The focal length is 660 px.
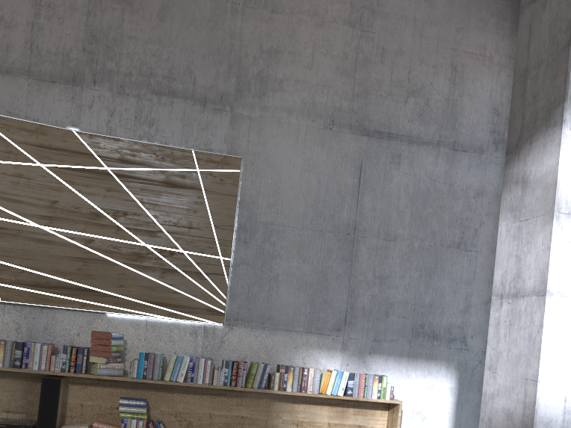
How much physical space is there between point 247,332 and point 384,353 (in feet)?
4.31

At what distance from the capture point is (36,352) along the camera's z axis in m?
5.26

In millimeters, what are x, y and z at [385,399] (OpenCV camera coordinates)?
(896, 1653, 5694)

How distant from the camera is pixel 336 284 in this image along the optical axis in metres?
6.06

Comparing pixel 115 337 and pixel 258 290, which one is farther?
pixel 258 290

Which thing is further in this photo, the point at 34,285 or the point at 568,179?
the point at 34,285

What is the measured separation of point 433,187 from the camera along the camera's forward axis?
6372 millimetres

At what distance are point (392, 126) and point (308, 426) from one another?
2.93 metres

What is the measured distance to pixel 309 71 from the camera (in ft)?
20.7

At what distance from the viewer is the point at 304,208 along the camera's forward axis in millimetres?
6118

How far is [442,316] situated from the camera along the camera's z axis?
20.3 ft

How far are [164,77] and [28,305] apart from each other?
7.61ft

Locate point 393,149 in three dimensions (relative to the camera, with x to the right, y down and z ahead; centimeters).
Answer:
(103, -60, 635)

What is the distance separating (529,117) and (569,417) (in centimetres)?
140

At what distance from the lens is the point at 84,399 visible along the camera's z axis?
5517 millimetres

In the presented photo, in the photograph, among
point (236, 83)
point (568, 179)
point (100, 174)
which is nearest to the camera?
point (568, 179)

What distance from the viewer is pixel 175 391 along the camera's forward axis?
565 centimetres

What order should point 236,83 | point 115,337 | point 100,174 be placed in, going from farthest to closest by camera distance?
point 236,83, point 100,174, point 115,337

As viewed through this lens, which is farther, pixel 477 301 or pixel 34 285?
pixel 477 301

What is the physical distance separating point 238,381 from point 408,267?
196 cm

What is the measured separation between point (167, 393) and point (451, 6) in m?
4.55

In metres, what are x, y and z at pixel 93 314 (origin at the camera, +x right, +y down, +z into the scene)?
(-1.66, 0.87, 5.65)

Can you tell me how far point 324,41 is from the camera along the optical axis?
21.0 ft
